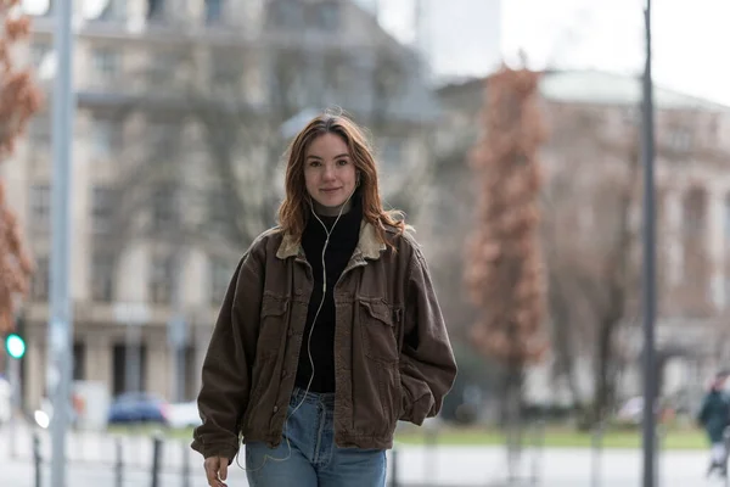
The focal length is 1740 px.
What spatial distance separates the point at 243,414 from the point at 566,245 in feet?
174

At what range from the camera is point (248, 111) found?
48312 mm

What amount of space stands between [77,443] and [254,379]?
3902cm

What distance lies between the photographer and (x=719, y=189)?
74.8 m

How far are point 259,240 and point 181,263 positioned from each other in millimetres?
53065

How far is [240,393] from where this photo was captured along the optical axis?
16.0 ft

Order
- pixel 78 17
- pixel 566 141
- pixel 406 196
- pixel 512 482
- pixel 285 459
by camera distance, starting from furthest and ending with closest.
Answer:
pixel 78 17 → pixel 566 141 → pixel 406 196 → pixel 512 482 → pixel 285 459

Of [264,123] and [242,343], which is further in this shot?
[264,123]

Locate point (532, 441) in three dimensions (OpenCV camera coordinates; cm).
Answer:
(480, 567, 4991)

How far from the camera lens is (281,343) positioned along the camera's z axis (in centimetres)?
480

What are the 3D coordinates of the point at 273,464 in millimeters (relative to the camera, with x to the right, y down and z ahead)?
(-251, 603, 4750)

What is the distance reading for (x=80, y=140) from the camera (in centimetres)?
7812

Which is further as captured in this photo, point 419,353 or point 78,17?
point 78,17

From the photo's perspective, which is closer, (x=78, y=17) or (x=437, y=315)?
(x=437, y=315)

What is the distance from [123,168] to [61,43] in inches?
1469

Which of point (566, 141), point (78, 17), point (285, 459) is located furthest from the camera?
point (78, 17)

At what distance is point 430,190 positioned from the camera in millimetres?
51312

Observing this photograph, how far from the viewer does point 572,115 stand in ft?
186

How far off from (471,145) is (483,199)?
56.8ft

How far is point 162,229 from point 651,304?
36.6m

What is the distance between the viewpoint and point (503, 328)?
1496 inches

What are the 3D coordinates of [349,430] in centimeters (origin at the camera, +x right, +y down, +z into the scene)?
(-4, 51, 473)

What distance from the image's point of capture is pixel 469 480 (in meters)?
30.2
